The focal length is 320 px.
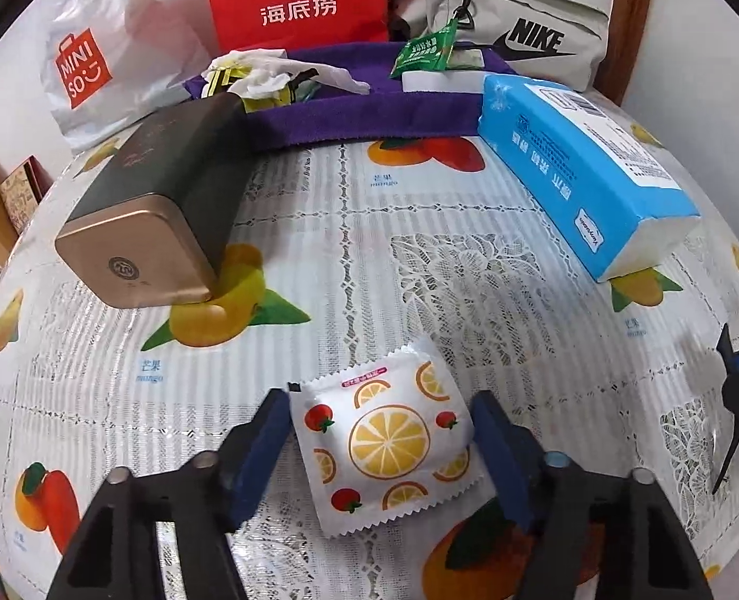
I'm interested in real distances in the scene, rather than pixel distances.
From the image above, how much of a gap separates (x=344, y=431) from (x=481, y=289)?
9.0cm

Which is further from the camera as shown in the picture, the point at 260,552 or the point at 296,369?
the point at 296,369

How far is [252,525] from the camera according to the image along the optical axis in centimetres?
9.3

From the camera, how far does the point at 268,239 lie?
0.17m

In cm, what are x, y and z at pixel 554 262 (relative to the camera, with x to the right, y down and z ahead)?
(10.2, -2.2, 15.7)

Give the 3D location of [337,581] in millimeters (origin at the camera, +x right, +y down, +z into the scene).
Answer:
(-12, 99, 82)

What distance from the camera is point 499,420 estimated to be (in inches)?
3.56

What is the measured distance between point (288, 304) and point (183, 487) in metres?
0.10

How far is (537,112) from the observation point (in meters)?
0.15

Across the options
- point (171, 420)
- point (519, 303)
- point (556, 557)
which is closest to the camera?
point (556, 557)

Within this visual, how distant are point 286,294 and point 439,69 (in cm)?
22.1

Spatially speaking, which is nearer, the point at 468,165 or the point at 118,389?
the point at 118,389

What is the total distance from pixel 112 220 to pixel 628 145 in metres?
0.28

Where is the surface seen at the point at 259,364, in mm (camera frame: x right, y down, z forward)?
(-46, 27, 129)

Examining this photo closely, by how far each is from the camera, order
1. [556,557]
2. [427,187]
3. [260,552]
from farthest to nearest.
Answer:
[427,187] → [260,552] → [556,557]

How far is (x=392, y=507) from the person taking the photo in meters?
0.10

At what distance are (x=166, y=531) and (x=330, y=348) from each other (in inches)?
4.35

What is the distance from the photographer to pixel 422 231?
6.66 inches

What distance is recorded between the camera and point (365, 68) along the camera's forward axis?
12.58 inches

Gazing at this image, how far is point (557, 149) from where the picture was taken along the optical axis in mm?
146

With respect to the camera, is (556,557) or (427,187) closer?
(556,557)

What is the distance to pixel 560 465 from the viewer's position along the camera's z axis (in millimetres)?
66

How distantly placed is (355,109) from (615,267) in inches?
7.53
